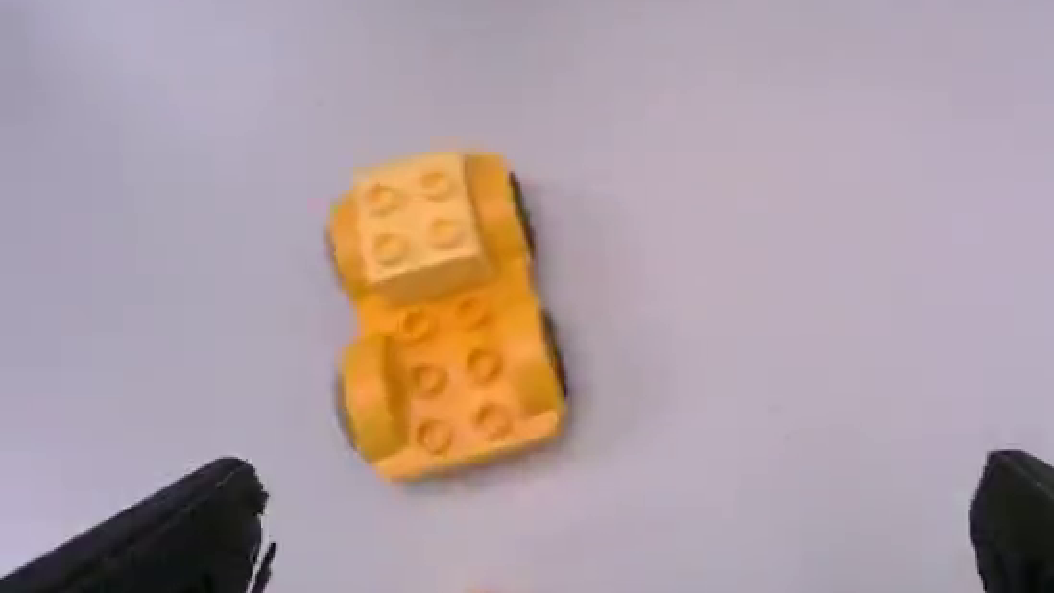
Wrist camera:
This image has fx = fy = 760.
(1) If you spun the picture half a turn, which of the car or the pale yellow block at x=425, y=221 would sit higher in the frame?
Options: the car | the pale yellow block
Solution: the car
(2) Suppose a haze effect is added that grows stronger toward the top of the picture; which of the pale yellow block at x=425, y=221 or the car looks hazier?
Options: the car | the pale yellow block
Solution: the pale yellow block
